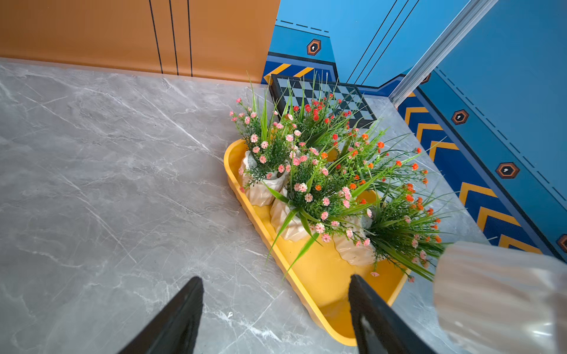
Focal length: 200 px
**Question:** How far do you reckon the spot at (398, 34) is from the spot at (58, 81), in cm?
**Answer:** 89.0 cm

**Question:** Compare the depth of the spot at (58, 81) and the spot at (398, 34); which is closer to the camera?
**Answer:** The spot at (58, 81)

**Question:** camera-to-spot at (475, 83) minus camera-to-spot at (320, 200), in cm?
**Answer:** 35.2 cm

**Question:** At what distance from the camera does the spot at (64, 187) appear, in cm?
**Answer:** 31.4 cm

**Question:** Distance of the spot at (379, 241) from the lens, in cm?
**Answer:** 32.2 cm

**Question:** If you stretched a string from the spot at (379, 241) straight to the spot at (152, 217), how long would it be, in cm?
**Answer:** 37.6 cm

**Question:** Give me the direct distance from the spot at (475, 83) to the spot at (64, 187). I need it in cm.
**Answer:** 104.4 cm

